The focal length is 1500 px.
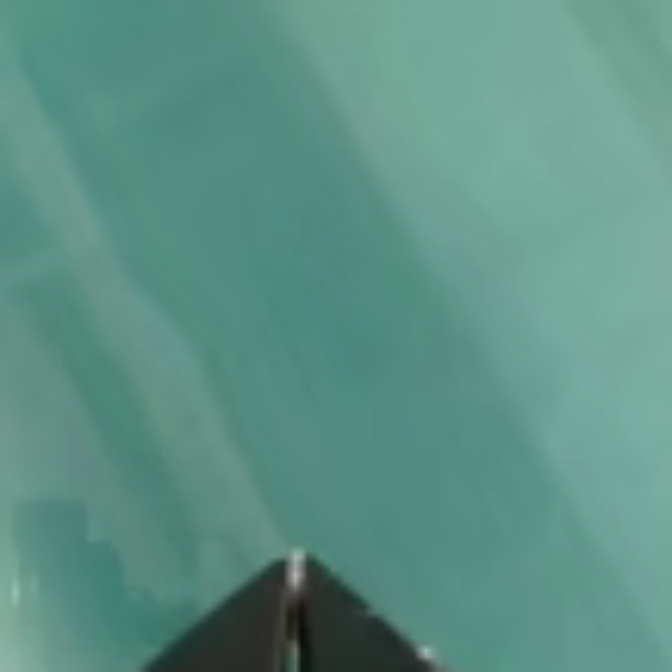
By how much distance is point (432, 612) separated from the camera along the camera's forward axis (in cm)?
44.7

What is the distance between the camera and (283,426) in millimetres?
449

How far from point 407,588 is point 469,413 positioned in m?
0.056

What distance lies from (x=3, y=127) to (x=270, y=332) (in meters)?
0.103

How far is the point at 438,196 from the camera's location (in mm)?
469

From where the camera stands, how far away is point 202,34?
1.547ft

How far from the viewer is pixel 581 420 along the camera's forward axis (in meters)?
0.462

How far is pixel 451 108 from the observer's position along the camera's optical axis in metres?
0.475

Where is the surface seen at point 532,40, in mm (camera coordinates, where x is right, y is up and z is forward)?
(63, 95, 484)

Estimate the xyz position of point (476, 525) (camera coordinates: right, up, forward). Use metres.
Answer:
(0.042, -0.058, 0.452)

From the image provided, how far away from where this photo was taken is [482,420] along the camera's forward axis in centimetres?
45.7

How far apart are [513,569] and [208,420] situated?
0.337 feet

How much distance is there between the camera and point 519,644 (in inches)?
17.80

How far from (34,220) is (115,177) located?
28mm

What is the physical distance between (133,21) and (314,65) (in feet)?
0.190

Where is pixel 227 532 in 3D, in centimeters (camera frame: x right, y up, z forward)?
(-3.2, -5.8, 44.1)

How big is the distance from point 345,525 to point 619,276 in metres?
0.118

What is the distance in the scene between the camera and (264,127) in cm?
46.6
